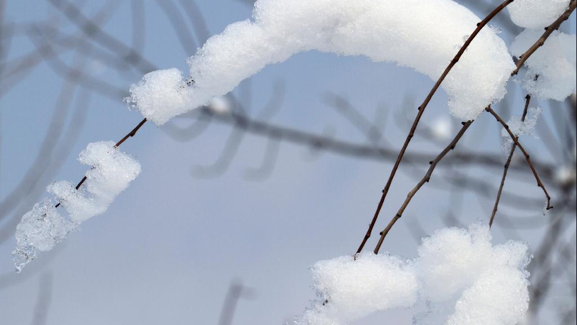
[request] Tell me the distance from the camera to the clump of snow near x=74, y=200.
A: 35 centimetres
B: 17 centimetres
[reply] A
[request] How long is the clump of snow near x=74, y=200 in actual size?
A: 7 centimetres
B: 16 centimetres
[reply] A
